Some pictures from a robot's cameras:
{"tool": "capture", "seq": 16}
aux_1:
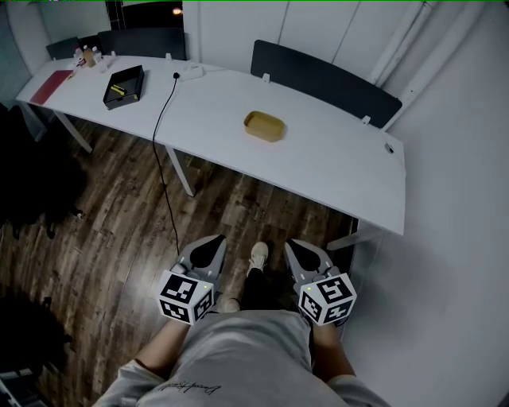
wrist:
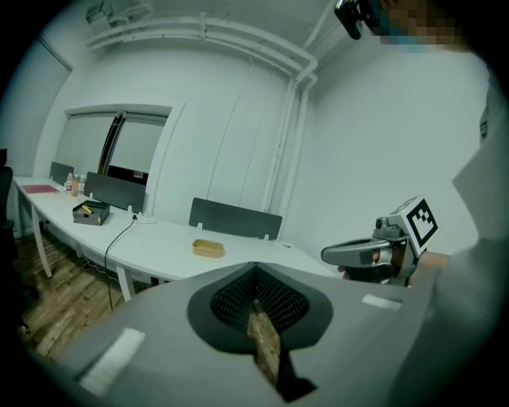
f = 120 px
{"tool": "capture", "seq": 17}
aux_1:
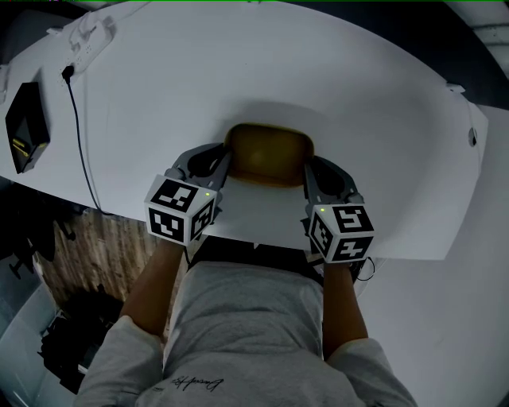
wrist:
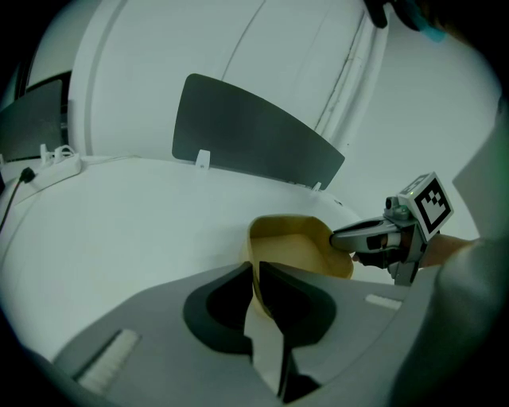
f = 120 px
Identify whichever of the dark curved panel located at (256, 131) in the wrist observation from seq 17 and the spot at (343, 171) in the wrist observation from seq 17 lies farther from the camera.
The spot at (343, 171) in the wrist observation from seq 17

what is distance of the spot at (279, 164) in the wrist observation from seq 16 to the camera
115.3 centimetres

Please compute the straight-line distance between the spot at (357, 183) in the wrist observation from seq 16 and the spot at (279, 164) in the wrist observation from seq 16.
70.9 centimetres

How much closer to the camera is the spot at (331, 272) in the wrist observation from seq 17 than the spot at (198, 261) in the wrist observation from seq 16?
36.5 centimetres

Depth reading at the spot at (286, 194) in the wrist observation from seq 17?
44.5 centimetres

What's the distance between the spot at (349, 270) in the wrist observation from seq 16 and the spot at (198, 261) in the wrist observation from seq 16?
59.4 centimetres

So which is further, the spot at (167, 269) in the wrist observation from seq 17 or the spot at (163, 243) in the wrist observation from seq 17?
The spot at (163, 243) in the wrist observation from seq 17

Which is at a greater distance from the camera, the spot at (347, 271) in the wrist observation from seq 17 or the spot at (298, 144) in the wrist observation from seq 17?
The spot at (298, 144) in the wrist observation from seq 17

